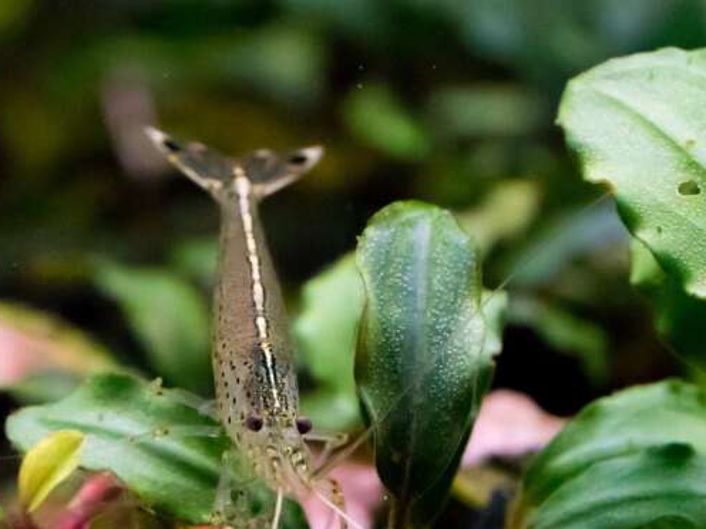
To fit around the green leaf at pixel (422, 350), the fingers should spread 10 mm.
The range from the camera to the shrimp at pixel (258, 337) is 131 mm.
